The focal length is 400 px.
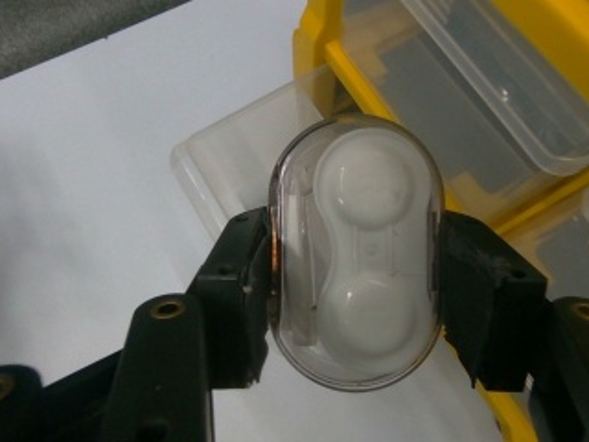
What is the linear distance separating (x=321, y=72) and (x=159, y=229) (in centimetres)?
16.6

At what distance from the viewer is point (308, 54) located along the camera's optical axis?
0.21 metres

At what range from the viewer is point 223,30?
1.162 ft

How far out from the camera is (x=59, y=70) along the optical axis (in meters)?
0.34

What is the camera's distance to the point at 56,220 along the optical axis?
0.30 meters

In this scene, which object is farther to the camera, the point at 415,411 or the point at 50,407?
the point at 415,411

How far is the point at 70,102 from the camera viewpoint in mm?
334

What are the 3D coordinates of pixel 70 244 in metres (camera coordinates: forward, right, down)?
(0.297, -0.162, 0.017)

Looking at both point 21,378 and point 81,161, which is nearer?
point 21,378

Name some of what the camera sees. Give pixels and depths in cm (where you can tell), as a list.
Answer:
- open drawer (245, 146): 22.5 cm
- clear oval case (352, 264)

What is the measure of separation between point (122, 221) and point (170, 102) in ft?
0.35

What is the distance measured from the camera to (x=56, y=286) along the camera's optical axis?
28.7 cm

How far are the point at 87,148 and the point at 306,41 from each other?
0.686 ft

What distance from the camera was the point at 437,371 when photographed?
0.26 m

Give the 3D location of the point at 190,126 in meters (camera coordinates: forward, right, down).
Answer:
(0.325, -0.083, -0.076)

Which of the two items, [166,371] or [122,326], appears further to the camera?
[122,326]

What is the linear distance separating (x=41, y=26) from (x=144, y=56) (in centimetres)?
110.5

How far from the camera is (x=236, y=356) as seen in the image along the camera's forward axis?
73 mm
